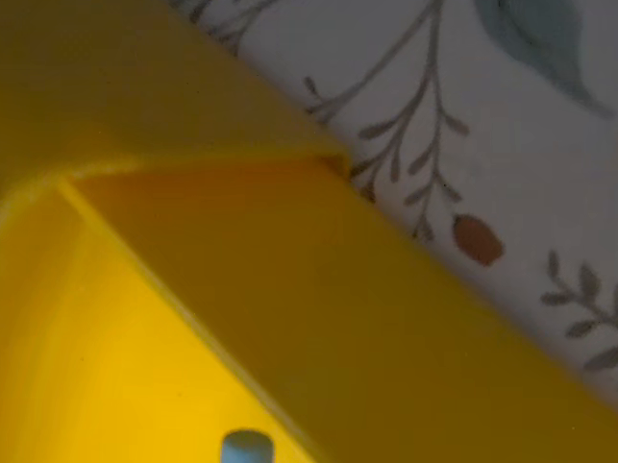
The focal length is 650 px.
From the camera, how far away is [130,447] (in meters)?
0.166

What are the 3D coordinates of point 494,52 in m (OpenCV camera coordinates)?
(0.028, -0.025, 0.110)

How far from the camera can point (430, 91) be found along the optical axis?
0.116 m

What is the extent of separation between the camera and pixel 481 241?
0.374 feet

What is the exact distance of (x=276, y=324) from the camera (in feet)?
0.236

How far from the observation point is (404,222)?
0.122 m

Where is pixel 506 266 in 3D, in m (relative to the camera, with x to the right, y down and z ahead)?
(0.032, 0.006, 0.112)

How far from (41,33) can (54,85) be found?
1.6 centimetres

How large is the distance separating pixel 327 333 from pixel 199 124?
0.036 m

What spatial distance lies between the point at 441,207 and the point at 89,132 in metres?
0.063

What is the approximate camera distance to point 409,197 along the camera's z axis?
121 millimetres

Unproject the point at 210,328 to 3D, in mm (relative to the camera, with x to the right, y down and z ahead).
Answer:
(-10, 9, 65)

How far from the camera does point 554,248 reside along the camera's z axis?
4.24 inches

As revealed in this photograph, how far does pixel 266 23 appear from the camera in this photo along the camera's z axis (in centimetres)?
13.3

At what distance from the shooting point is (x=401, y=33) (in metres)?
0.118
